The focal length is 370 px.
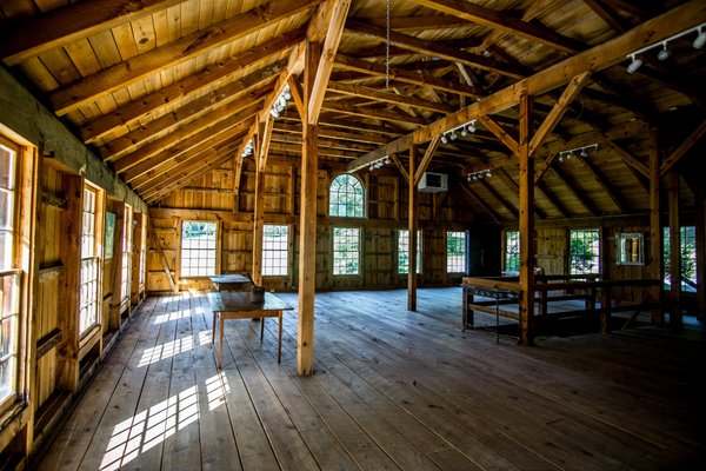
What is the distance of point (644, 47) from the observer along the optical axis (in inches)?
160

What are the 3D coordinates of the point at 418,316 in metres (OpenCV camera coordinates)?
(1.29, 1.59, 7.27)

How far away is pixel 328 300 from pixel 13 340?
7.06 metres

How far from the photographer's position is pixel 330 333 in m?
5.66

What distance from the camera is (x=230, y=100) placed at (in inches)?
200

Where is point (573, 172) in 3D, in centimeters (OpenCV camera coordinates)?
(573, -163, 958)

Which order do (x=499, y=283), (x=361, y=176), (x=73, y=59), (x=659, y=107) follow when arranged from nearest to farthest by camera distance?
(x=73, y=59) < (x=499, y=283) < (x=659, y=107) < (x=361, y=176)

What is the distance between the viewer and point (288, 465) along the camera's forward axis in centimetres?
225

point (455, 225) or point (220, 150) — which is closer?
point (220, 150)

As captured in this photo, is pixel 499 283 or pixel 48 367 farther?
pixel 499 283

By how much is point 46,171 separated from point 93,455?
203cm

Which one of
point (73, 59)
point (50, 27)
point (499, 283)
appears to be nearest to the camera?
point (50, 27)

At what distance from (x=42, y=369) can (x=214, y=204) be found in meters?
7.69

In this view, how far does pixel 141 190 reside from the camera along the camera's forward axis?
23.7 ft

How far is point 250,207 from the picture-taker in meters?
10.5

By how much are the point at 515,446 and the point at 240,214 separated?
9.06 metres

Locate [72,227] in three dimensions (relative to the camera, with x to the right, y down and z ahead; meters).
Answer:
(-2.49, -0.07, 3.27)

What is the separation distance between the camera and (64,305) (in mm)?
3217

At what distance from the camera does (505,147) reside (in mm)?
9773

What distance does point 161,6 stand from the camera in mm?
2141

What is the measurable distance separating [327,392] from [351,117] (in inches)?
261

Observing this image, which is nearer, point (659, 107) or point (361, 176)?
point (659, 107)

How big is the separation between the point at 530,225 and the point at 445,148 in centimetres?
539
